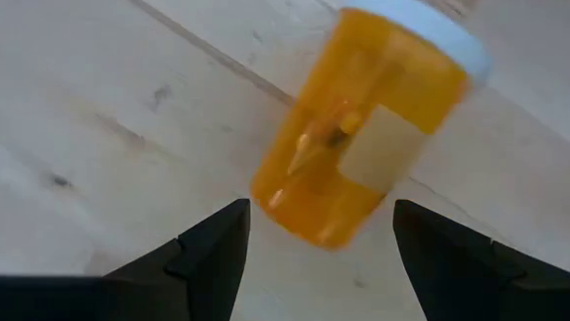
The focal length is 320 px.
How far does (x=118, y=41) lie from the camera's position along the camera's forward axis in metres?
0.120

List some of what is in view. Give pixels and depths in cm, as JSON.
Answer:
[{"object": "orange pill bottle", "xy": [365, 115], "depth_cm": 9.6}]

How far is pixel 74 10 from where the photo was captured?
0.388 ft

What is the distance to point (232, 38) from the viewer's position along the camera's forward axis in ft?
0.387

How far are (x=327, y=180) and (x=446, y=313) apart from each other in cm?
4.7

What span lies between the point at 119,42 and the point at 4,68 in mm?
46

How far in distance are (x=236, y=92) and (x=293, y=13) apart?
0.116ft

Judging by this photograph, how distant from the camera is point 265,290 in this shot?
13.8 cm

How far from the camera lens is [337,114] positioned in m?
0.097

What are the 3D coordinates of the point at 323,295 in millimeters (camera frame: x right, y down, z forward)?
(16, 58, 138)

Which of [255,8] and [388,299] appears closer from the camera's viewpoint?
[255,8]

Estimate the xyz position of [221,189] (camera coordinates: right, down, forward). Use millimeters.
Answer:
(-25, 12, 130)

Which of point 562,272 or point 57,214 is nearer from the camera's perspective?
point 562,272

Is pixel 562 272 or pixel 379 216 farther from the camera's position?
pixel 379 216

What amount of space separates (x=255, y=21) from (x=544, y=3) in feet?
0.338

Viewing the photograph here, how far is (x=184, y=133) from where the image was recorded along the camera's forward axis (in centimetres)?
12.6

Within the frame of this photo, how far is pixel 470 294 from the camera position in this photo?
0.067m

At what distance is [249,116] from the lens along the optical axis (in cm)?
12.3
